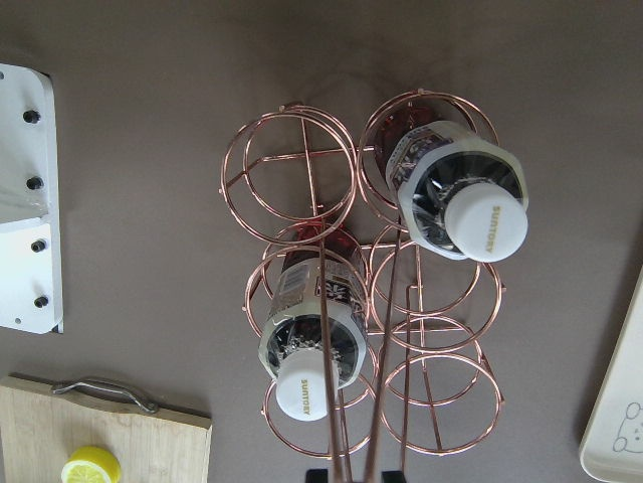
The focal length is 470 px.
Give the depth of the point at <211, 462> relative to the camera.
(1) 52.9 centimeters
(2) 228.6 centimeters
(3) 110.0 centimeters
(1) 52.9 centimeters

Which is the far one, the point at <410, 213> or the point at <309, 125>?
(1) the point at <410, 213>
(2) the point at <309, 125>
(2) the point at <309, 125>

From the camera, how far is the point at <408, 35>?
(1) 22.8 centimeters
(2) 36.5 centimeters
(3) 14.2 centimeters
(2) 36.5 centimeters

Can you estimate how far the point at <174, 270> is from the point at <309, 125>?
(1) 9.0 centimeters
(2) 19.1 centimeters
(2) 19.1 centimeters

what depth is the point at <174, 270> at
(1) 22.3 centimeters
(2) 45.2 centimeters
(2) 45.2 centimeters

